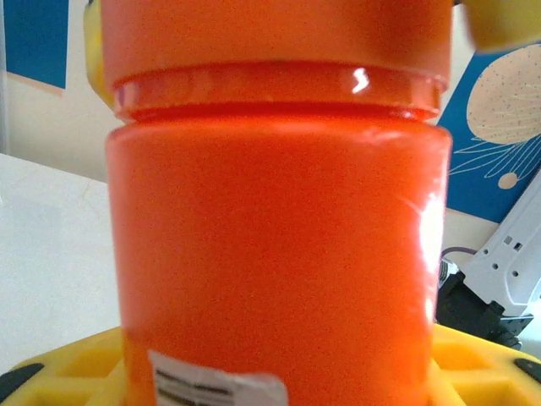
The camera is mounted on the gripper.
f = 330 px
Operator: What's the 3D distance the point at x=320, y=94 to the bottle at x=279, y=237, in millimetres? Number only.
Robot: 21
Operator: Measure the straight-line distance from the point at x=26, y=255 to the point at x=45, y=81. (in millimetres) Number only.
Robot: 344
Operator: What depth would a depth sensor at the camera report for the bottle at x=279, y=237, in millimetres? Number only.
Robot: 48
